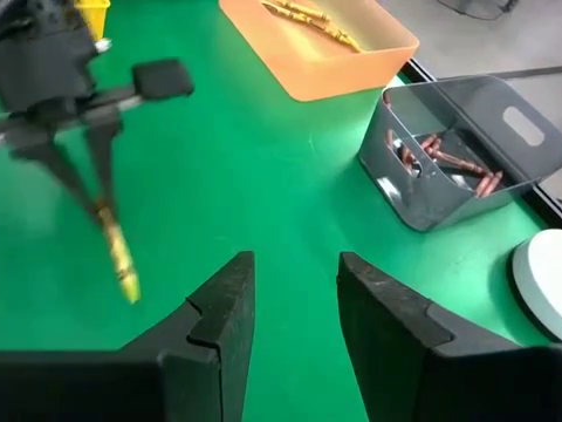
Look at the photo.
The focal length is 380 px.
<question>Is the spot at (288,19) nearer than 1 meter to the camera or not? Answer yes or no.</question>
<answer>yes</answer>
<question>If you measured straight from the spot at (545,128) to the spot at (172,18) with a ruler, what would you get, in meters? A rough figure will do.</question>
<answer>Straight line: 0.48 meters.</answer>
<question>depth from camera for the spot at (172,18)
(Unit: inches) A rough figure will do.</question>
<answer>About 20 inches.</answer>
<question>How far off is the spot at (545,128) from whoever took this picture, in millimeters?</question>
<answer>About 430 millimeters from the camera.</answer>
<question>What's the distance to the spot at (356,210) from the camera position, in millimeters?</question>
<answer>Roughly 393 millimeters.</answer>
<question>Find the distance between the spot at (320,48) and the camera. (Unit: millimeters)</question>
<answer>Maybe 554 millimeters.</answer>
